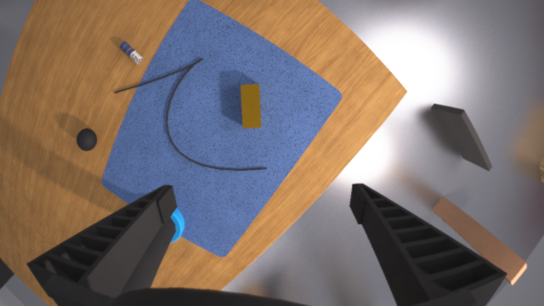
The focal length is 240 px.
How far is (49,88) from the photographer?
1.106ft

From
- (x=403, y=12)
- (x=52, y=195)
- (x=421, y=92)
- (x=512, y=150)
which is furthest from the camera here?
(x=512, y=150)

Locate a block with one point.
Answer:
(251, 105)

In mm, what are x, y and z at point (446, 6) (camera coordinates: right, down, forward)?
(1052, -883, 973)

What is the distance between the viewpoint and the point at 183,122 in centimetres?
37.9

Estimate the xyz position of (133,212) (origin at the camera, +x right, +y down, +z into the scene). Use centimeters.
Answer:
(-6.0, 2.6, 8.9)

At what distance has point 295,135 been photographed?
1.296 feet

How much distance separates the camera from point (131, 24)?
32.2 cm

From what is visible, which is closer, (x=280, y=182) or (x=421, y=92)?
(x=280, y=182)

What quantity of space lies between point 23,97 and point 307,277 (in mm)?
1696

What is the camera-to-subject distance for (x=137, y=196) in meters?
0.41

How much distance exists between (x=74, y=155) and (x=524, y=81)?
105.36 inches

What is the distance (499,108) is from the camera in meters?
1.17

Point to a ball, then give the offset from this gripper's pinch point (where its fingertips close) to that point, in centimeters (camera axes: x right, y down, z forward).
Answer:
(87, 139), offset (-32.7, -4.5, 22.5)

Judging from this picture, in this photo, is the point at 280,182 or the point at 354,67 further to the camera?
the point at 280,182

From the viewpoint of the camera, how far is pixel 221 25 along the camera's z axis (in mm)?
337

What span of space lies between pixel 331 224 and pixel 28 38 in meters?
1.54

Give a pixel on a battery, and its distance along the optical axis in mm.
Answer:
[131,52], 325 mm

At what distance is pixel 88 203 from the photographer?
0.41 m

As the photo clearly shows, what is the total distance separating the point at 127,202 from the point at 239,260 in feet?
0.86
